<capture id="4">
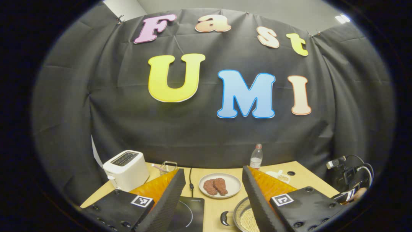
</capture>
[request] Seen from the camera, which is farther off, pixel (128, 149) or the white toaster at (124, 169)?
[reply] pixel (128, 149)
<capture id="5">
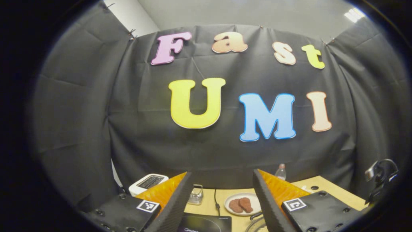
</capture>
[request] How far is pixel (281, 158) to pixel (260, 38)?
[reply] 39.8 inches
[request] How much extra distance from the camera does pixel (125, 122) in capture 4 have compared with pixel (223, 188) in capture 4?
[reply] 8.2 inches
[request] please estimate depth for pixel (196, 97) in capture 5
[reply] 30.2 inches
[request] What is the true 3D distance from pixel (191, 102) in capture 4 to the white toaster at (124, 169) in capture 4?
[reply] 20.1 inches
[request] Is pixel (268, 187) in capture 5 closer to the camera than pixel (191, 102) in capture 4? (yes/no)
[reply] yes
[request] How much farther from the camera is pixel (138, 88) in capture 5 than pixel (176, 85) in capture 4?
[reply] 5.2 inches
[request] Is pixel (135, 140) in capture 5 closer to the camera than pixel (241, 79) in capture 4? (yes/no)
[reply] no
